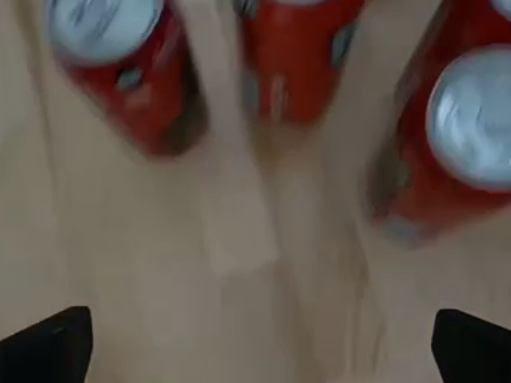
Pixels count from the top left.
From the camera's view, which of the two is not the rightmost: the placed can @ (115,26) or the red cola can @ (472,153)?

the placed can

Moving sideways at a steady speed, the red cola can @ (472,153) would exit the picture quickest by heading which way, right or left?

right

